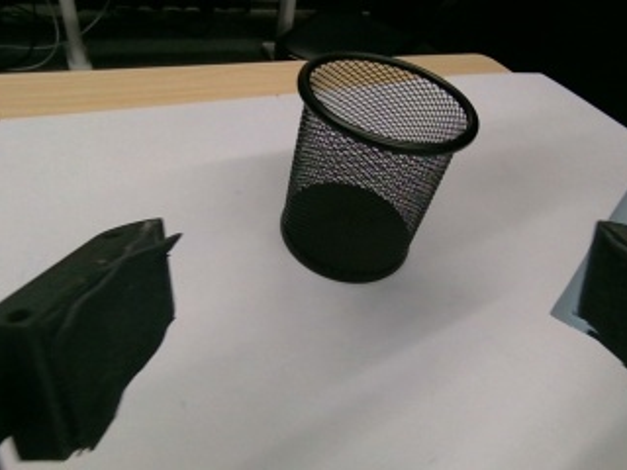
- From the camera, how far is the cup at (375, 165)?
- About 7.3 inches.
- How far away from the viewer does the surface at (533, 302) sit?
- About 10.3 inches.
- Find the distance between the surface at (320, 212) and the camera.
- About 8.6 inches.
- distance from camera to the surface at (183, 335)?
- About 8.2 inches.
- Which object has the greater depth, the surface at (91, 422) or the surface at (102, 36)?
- The surface at (102, 36).
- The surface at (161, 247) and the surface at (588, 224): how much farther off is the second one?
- About 9.7 inches.
